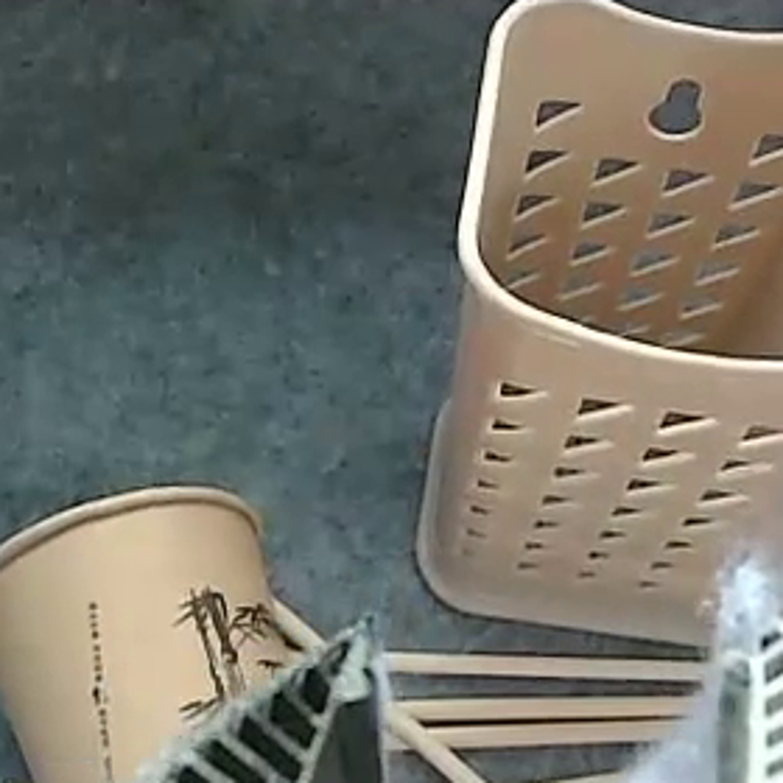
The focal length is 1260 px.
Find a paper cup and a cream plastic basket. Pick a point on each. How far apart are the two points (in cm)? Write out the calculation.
Paper cup: pixel (121, 619), depth ≈ 27.0 cm
Cream plastic basket: pixel (661, 409), depth ≈ 22.6 cm
Offset across the image ≈ 11.6 cm
Depth offset = 27.0 − 22.6 = 4.4 cm
Distance = √(offset across the image² + depth offset²) = √(11.6² + 4.4²) = 12.4 cm
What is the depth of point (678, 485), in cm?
25.6
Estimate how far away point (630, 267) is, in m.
0.308
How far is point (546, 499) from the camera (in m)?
0.277
